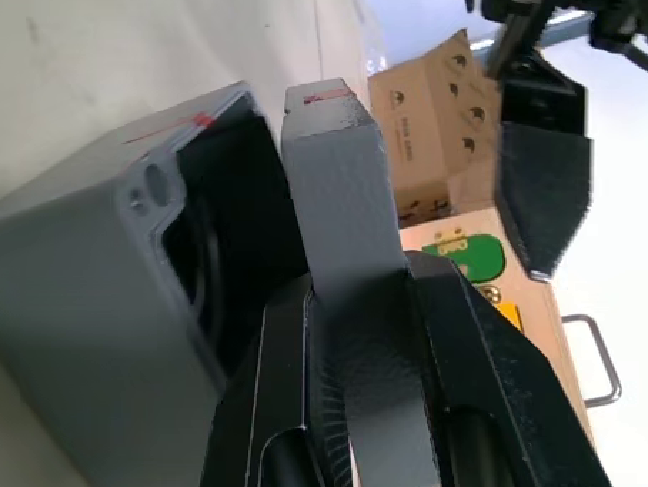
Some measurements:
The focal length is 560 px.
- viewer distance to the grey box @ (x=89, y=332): 3.7 inches
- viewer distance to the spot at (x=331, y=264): 3.4 inches
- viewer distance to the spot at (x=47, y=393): 4.0 inches
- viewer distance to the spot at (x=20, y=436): 3.9 inches
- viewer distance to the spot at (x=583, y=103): 6.7 inches
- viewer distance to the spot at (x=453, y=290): 3.2 inches
